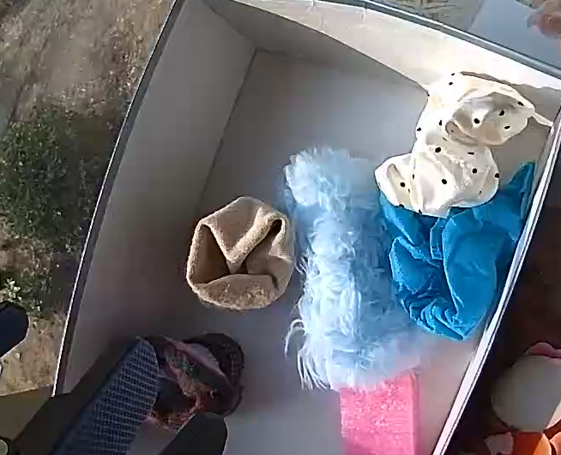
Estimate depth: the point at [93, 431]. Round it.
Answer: 3 inches.
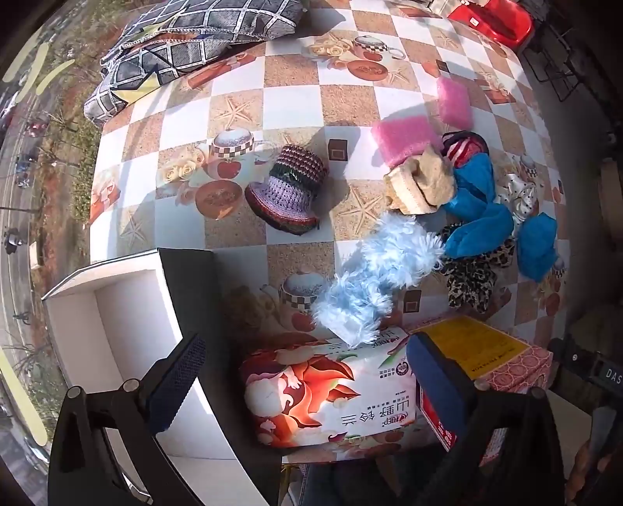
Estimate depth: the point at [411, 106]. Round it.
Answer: 9 inches.
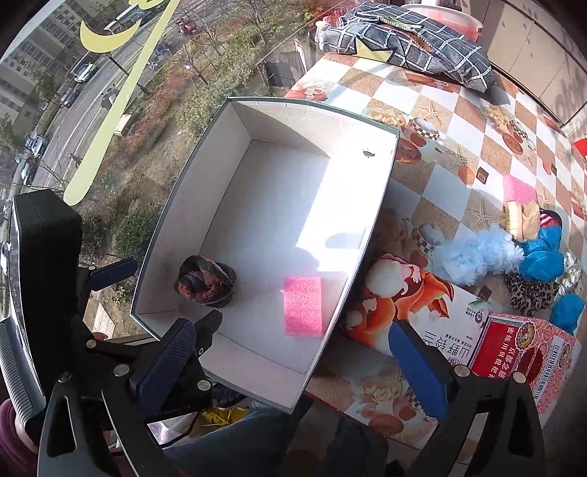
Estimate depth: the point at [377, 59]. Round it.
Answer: 13 inches.
